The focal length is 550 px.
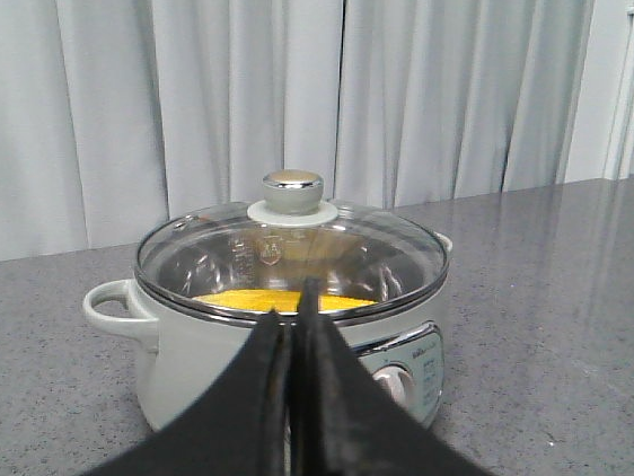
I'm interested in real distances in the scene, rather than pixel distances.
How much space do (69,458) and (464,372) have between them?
0.340 m

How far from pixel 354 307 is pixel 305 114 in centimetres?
59.6

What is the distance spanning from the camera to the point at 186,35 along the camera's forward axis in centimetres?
75.4

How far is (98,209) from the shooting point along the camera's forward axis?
0.784 m

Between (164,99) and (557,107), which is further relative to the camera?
(557,107)

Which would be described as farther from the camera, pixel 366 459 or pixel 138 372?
pixel 138 372

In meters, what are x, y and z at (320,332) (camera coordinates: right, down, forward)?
(0.001, 0.019, 0.111)

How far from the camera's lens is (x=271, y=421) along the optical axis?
0.275ft

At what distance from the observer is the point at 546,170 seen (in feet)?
3.833

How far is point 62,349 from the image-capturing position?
0.548m

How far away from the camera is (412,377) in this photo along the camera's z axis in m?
0.355

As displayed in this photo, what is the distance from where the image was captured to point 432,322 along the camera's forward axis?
370 millimetres

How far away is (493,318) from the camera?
2.043 ft

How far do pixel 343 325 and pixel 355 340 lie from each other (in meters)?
0.012

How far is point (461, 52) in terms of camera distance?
0.975 metres

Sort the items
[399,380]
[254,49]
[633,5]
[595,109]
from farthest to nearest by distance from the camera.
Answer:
[595,109]
[633,5]
[254,49]
[399,380]

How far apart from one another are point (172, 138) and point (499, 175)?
0.661 m

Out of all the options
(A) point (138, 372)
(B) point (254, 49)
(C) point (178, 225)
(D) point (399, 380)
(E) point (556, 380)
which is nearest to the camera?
(D) point (399, 380)

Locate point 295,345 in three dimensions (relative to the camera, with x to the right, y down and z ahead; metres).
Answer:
(-0.005, 0.024, 0.121)

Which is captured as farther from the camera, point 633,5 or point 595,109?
point 595,109

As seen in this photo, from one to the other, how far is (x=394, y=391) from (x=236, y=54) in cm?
59.5

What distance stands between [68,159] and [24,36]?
160 millimetres

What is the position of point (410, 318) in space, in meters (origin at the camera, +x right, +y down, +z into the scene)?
(0.059, 0.051, 0.356)
